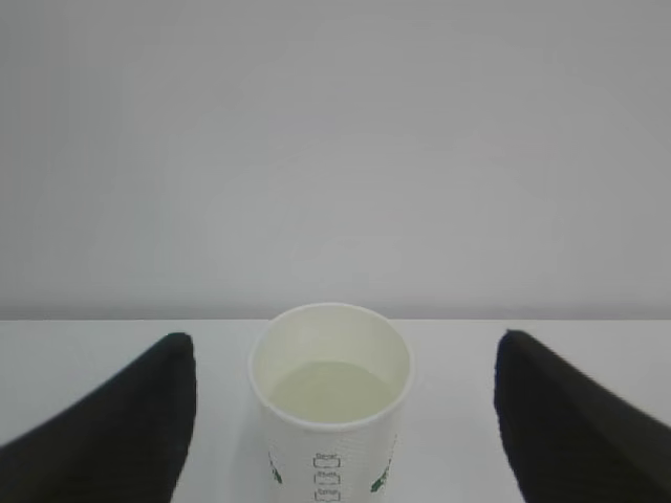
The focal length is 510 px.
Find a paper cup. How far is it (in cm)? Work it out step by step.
Pixel: (320, 461)
Endpoints: (260, 403), (402, 403)
Size in the image = 402 - 260 = 142 px
Physical size ~ 6.2 cm
Distance = focal length * physical size / size in the image = 510 * 6.2 / 142 = 22.3 cm
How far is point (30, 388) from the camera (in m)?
0.40
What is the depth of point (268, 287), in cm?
48.4
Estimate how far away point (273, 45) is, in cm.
36.9
